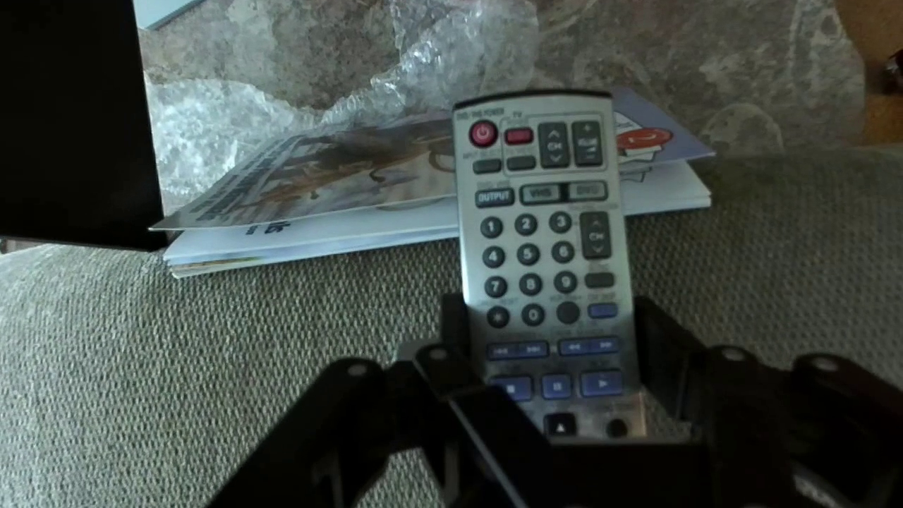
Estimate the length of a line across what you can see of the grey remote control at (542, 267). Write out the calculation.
Real size ≈ 4.9 cm
Edge pixels: (462, 276), (627, 259)
Size in pixels = √((627 − 462)² + (276 − 259)²) = 166 px
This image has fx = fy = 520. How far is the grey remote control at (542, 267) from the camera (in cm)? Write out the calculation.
Depth = focal length × real size / size in pixels = 520 × 4.9 / 166 = 15.3 cm
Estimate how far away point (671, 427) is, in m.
0.173
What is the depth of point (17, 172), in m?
0.205
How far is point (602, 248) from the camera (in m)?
0.151
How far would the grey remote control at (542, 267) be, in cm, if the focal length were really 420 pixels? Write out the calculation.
Depth = focal length × real size / size in pixels = 420 × 4.9 / 166 = 12.4 cm
